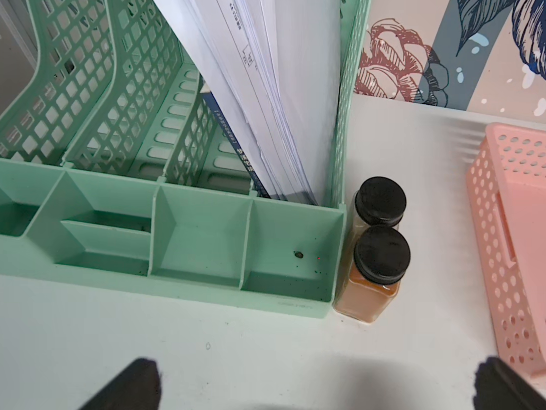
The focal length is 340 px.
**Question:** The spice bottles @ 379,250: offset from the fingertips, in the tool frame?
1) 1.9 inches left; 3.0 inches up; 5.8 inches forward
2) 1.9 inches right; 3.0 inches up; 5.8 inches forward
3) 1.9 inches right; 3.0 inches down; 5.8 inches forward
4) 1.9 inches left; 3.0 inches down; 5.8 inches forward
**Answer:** 3)

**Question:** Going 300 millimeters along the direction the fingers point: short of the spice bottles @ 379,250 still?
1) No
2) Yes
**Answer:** 1)

